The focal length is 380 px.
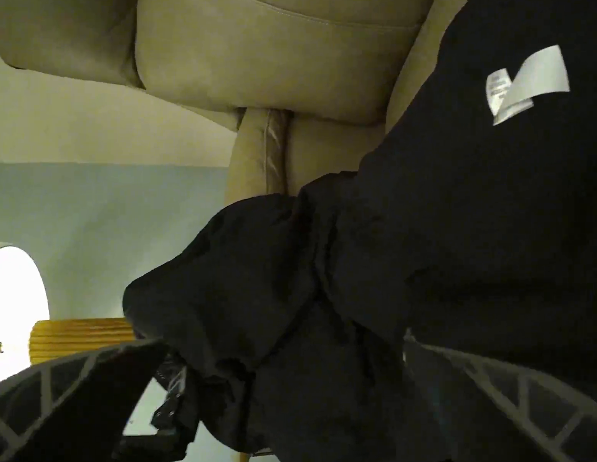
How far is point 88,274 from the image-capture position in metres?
1.22

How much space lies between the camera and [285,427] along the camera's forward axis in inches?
10.98

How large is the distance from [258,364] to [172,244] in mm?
1142

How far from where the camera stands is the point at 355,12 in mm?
390

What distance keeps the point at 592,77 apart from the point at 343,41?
310 millimetres

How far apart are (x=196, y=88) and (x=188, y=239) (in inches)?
35.93

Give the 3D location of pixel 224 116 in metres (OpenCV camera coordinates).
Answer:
(-0.124, -0.197, 0.628)

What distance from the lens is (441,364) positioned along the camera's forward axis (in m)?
0.09

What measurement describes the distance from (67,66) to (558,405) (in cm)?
69.0

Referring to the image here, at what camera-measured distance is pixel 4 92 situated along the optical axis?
1.09 meters

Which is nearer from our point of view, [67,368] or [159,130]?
[67,368]

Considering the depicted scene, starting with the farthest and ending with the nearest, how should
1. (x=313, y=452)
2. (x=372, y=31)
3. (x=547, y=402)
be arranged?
(x=372, y=31) > (x=313, y=452) > (x=547, y=402)

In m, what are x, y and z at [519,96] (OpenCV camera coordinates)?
(0.116, -0.072, 0.189)

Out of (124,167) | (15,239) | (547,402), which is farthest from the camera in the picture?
(124,167)

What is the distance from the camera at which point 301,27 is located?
40.6 centimetres

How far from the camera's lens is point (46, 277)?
1182 mm

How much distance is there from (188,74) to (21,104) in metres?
1.03

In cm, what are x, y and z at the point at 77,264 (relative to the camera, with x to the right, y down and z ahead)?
(-77.2, 11.4, 123.0)

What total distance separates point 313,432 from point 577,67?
279 mm

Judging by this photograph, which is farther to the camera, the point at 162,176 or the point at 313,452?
the point at 162,176

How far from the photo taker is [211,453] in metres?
1.02

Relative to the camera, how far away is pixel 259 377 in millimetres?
299

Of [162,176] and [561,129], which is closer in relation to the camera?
[561,129]
